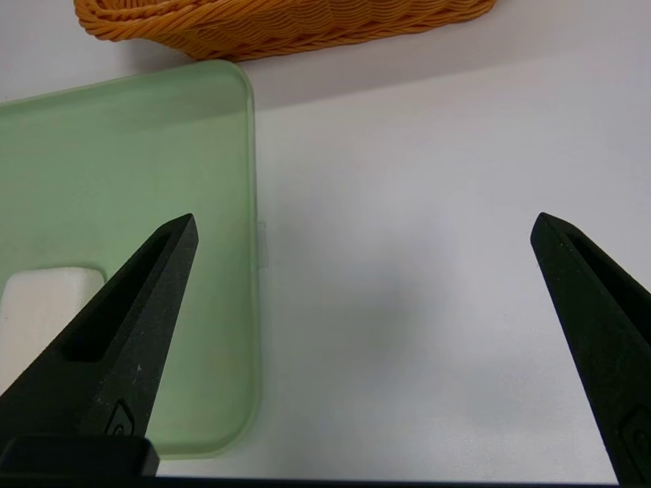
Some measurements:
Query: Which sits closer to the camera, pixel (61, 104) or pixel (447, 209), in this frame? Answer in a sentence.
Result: Pretty sure it's pixel (447, 209).
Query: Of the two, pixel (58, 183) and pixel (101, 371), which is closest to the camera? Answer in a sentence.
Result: The nearer one is pixel (101, 371).
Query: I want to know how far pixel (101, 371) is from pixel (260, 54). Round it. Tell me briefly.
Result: Looks like 30 cm.
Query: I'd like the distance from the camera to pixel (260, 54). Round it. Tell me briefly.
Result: Roughly 33 cm.
